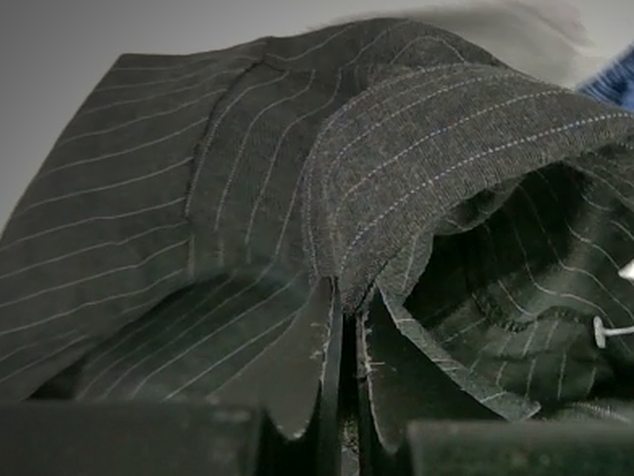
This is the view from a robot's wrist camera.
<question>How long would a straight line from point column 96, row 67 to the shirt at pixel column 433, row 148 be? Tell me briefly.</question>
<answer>330 mm</answer>
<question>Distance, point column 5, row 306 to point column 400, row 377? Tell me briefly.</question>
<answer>It's about 272 mm.</answer>
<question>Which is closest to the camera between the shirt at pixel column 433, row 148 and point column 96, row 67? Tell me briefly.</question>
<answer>The shirt at pixel column 433, row 148 is closer to the camera.</answer>
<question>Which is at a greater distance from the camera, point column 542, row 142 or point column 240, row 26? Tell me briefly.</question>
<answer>That would be point column 240, row 26.</answer>
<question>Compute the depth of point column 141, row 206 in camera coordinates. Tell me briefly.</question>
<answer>About 302 mm.</answer>
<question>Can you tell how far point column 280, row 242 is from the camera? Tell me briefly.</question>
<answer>Roughly 261 mm from the viewpoint.</answer>
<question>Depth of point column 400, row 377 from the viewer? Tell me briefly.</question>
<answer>I'd say 89 mm.</answer>
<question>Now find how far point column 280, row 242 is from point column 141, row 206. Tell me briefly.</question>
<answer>Close to 81 mm.</answer>
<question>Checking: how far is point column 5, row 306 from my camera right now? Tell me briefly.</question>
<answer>Roughly 308 mm from the viewpoint.</answer>
